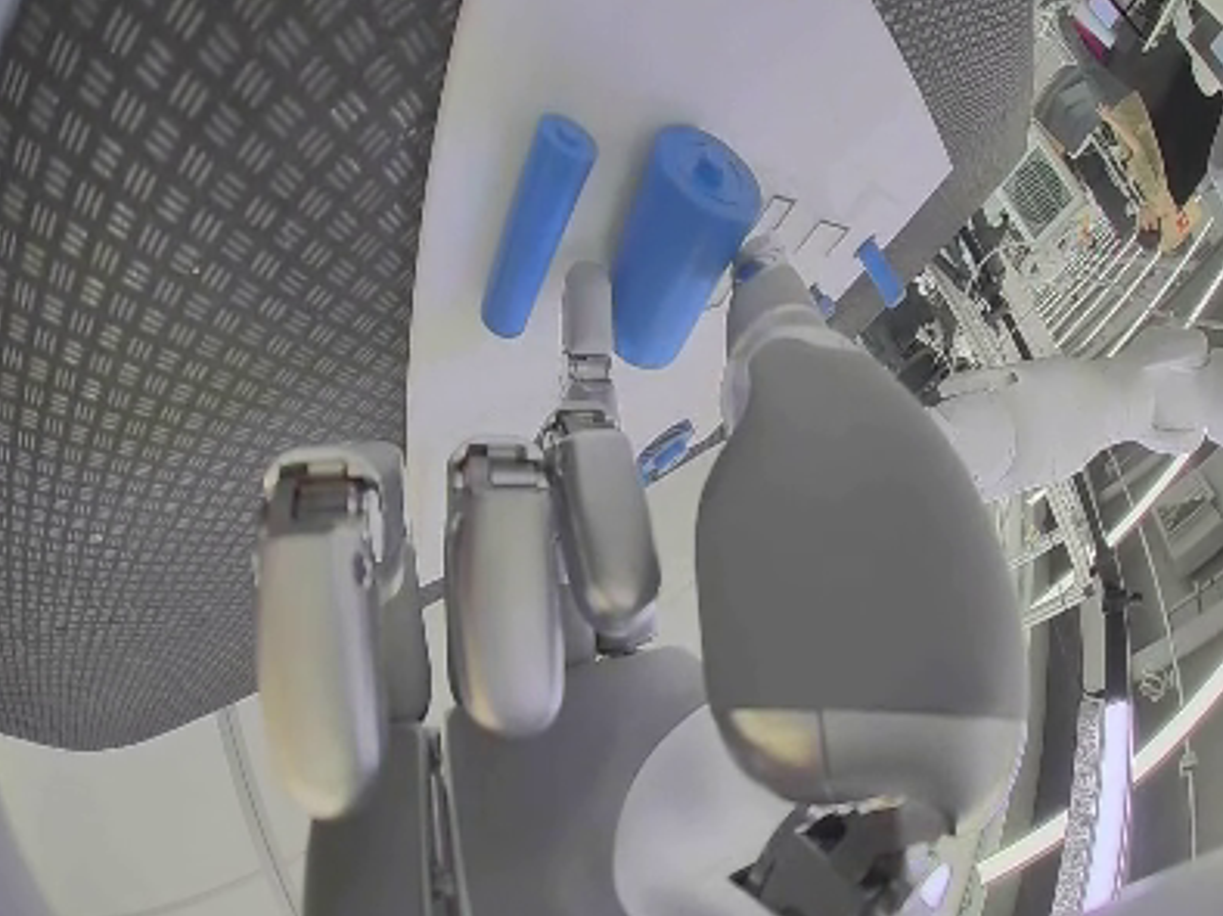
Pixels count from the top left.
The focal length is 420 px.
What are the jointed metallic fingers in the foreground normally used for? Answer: They are used for gripping and holding objects.
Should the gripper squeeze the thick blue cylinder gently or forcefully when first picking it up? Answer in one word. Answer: Gently
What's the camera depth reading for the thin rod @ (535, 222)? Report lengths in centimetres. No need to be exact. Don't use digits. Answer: Nine centimetres
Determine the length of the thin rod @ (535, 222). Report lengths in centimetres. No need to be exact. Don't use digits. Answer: Five centimetres
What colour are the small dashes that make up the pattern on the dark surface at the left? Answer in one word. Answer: White
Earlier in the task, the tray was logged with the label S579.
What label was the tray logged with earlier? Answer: The tray was logged with the label S579.
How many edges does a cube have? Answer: Twelve edges
